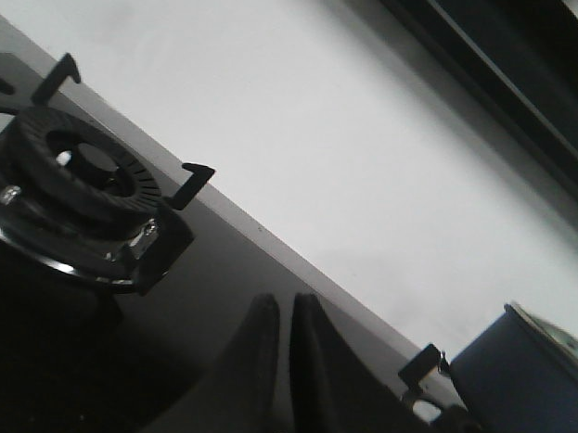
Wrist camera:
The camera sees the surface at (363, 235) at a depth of 62.7 cm.
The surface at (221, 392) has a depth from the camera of 6.7 cm.
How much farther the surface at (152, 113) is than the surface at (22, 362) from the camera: 35.8 cm.
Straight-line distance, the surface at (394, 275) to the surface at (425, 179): 14.4 cm.
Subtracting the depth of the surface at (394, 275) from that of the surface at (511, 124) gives -12.2 cm.
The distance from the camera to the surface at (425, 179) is 60.4 cm.
